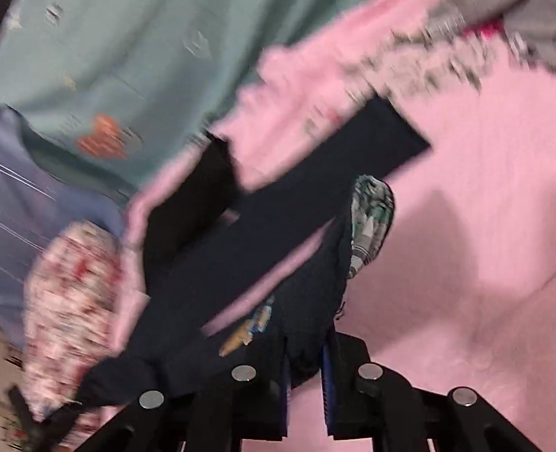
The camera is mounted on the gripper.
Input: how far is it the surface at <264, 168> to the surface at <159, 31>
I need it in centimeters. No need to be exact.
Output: The estimated distance from the surface at <159, 31> to the surface at <264, 168> is 38 cm.
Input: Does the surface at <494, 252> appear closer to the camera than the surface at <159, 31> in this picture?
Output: yes
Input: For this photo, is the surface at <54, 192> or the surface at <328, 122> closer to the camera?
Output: Looking at the surface at <54, 192> and the surface at <328, 122>, the camera sits closer to the surface at <328, 122>.
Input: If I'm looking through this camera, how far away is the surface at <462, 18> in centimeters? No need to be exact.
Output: From where the picture was taken, the surface at <462, 18> is about 27 cm away.
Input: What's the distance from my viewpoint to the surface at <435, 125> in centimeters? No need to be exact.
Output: From where the picture was taken, the surface at <435, 125> is about 26 cm away.
